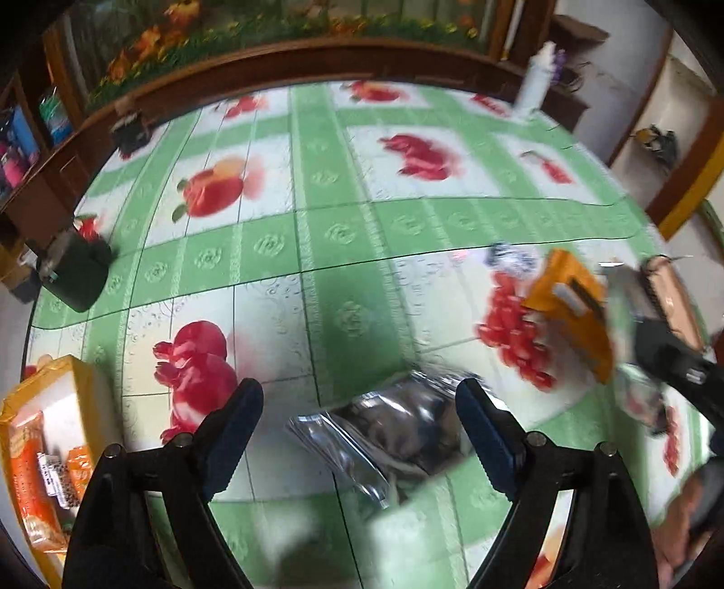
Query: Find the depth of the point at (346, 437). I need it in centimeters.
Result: 13.8 cm
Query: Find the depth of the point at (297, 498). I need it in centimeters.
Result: 12.0 cm
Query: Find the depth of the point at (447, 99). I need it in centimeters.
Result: 34.4 cm
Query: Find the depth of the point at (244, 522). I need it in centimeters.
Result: 11.0 cm
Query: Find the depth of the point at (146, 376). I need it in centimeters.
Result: 14.2 cm
